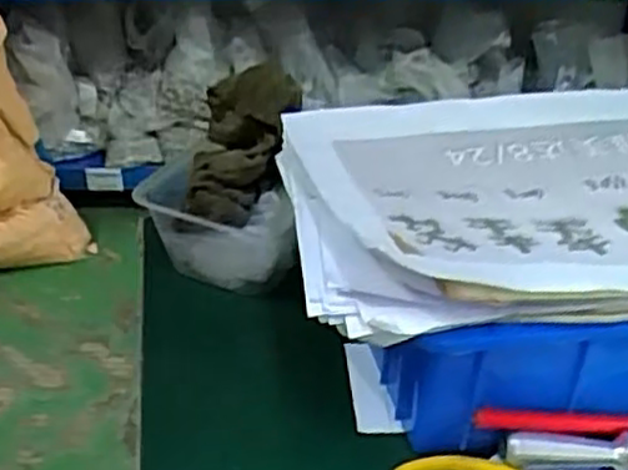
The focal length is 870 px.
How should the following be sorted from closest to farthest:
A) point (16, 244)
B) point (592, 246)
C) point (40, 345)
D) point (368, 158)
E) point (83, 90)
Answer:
point (592, 246), point (368, 158), point (40, 345), point (16, 244), point (83, 90)

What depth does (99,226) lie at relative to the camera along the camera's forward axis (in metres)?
2.099

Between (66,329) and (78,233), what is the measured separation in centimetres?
30.5

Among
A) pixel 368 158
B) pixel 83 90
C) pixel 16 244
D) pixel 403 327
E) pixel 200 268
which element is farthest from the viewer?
pixel 83 90

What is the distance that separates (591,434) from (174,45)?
1875 millimetres

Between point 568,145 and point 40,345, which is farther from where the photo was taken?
point 40,345

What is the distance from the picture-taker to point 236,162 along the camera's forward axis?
569 mm

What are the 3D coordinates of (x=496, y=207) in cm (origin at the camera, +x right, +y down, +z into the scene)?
(9.6, -1.4, 46.4)

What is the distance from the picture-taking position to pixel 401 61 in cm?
193.1

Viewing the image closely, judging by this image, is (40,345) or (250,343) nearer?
(250,343)

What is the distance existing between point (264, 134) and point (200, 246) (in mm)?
105

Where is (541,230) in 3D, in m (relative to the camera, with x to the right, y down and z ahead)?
(0.114, -0.002, 0.444)

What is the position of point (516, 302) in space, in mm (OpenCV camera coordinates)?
(91, 31, 394)

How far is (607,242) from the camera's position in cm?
43.9

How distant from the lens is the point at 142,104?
7.231 ft

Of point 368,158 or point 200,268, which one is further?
point 200,268

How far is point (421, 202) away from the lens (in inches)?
18.04

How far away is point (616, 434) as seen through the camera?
17.41 inches

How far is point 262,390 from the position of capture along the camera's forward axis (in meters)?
0.477

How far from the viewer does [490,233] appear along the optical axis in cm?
43.7

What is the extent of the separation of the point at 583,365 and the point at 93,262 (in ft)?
5.277

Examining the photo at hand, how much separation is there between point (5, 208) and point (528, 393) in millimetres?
1659

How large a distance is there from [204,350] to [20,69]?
1.815 metres
